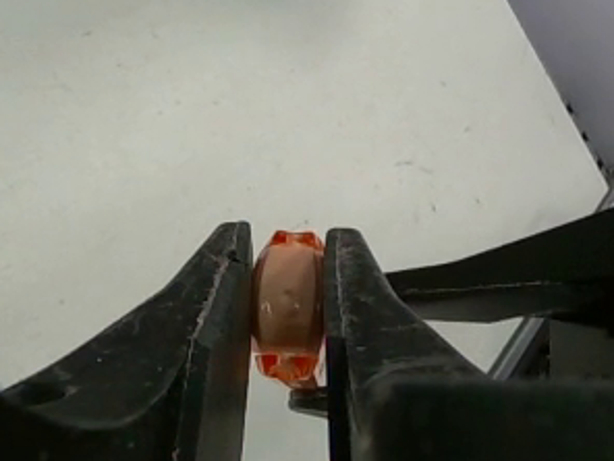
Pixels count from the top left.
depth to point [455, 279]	196 mm
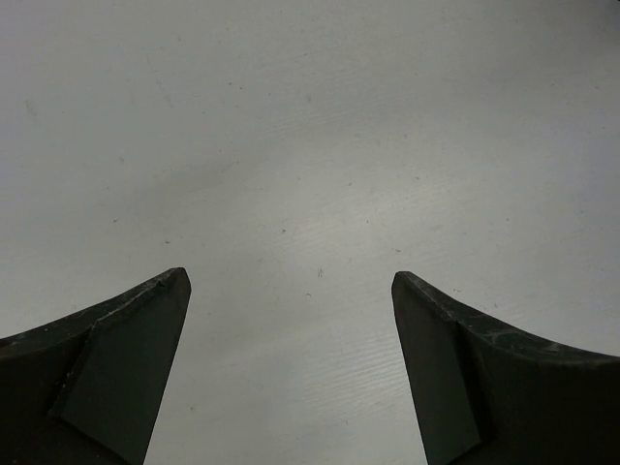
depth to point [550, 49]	340 mm
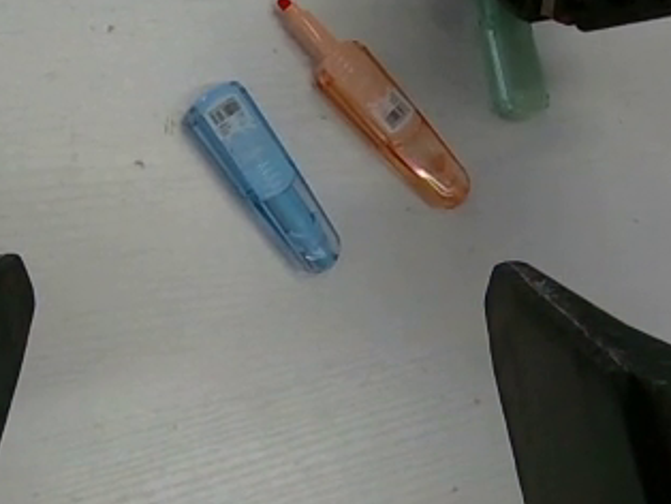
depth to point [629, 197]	419 mm
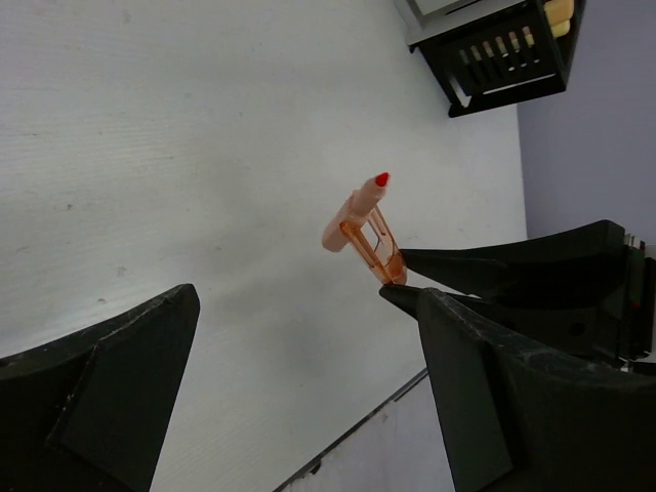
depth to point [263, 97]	306 mm
